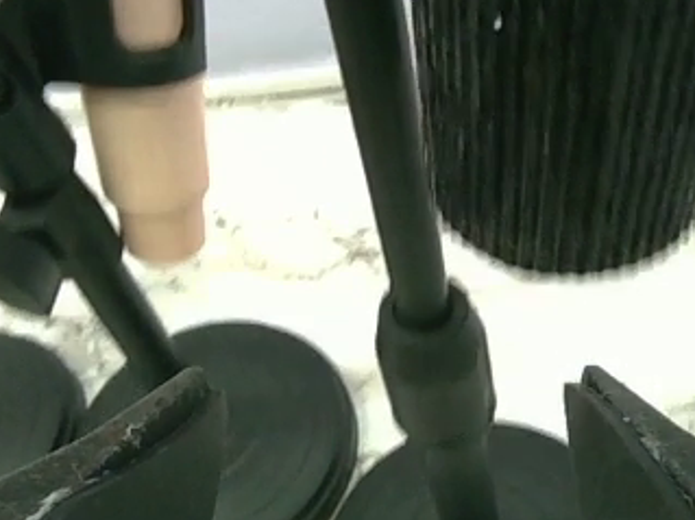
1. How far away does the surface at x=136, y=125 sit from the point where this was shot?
22.4 centimeters
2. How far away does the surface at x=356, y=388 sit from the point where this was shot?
34.7 centimeters
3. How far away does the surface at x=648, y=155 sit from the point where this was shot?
9.1 centimeters
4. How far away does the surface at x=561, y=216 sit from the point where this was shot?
9.7 centimeters
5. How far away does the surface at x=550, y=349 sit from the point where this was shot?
34.0 centimeters
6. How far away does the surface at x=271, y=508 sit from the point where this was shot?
30.2 centimeters
